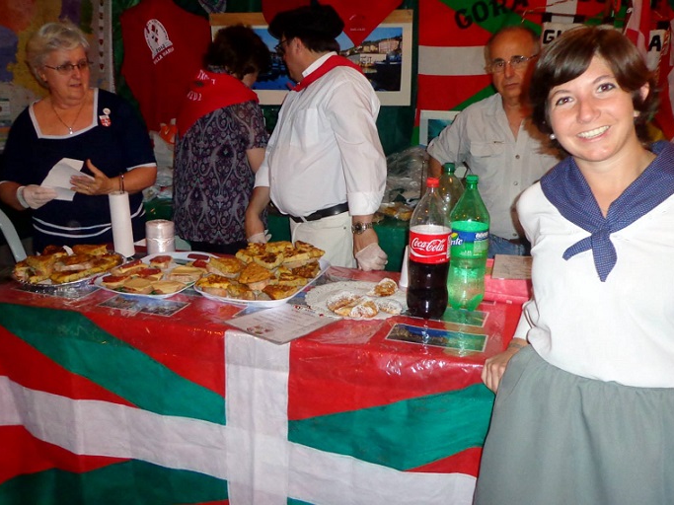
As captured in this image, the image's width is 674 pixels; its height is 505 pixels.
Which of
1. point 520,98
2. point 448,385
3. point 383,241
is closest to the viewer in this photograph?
point 448,385

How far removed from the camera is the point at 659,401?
1.07 metres

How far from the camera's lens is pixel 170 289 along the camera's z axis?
1831 mm

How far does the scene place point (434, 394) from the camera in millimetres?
1462

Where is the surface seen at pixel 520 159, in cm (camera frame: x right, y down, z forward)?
(87, -44, 264)

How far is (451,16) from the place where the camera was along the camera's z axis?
355 centimetres

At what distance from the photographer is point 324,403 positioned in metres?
1.57

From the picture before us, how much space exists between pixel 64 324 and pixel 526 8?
3.11m

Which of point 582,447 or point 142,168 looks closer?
point 582,447

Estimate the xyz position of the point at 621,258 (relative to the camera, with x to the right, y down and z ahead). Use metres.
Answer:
(0.55, 0.01, 1.08)

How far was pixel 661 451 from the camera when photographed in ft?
3.51

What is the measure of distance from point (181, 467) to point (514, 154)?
1.97m

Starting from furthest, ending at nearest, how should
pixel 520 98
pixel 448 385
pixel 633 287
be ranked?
1. pixel 520 98
2. pixel 448 385
3. pixel 633 287

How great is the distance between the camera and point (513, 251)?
8.77ft

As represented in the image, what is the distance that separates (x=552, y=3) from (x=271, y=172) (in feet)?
6.93

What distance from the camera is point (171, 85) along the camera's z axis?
13.5 feet

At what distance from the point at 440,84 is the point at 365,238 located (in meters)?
1.93

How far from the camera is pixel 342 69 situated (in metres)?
2.30

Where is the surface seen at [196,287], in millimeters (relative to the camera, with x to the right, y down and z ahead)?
(-458, 114, 1831)

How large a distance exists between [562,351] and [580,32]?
0.66 metres

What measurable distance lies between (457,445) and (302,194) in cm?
130

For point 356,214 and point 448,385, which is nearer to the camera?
point 448,385

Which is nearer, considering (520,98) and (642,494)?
(642,494)
